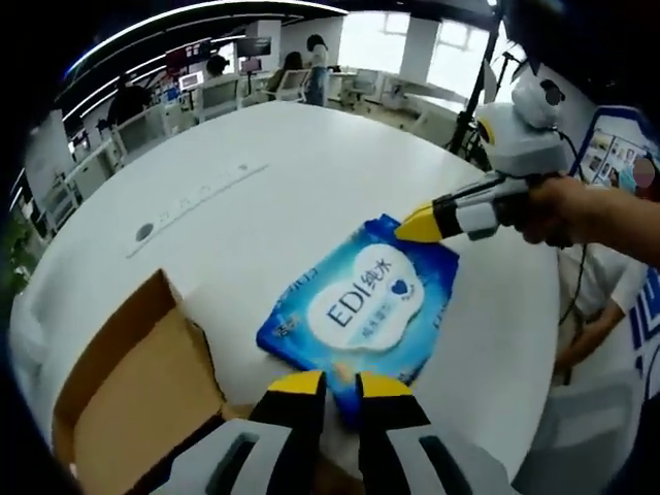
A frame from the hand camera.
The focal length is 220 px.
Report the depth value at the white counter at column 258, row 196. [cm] 29.8
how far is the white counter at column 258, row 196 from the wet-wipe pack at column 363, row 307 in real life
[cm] 23.8
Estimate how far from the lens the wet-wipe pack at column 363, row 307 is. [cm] 16.9
